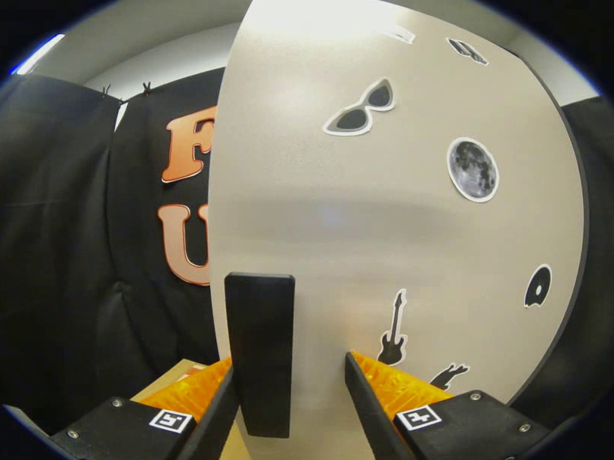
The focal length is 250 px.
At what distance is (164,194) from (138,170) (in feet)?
0.636

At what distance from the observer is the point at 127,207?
76.0 centimetres

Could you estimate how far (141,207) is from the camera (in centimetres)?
77.3

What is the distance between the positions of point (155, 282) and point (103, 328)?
31.1 cm

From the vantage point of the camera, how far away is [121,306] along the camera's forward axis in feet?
2.279

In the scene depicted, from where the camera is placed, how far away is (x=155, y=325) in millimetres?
753

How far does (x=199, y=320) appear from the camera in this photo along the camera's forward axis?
0.750 meters

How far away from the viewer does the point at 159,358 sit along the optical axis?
2.392 feet

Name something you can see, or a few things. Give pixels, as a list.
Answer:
- black cloth booth wall (52, 260)
- white shoe cabinet door (407, 230)

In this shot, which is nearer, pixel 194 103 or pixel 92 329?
pixel 92 329

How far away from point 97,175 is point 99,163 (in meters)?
0.065

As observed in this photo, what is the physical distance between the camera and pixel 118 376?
0.563 m

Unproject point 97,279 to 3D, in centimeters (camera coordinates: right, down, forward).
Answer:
(-76.0, 18.3, 64.2)

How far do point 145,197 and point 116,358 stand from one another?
0.720 metres

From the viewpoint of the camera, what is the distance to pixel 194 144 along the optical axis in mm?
755

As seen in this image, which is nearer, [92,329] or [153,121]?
[92,329]

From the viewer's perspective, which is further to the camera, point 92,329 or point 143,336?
point 143,336

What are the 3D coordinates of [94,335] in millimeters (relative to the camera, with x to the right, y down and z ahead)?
(-769, 412, 560)
